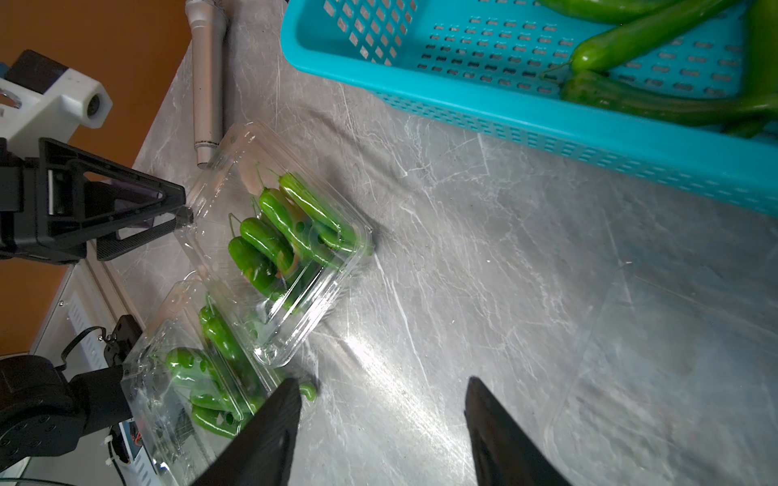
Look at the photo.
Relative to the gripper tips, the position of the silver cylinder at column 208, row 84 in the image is higher.
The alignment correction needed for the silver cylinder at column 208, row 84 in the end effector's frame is 22.3 cm left and 9.5 cm up.
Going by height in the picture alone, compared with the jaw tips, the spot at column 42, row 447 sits lower.
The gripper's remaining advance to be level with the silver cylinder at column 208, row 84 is 32.8 cm.
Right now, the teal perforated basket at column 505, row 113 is 11.7 cm from the gripper tips.
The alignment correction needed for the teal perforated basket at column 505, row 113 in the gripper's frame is 5.3 cm right and 8.0 cm up.
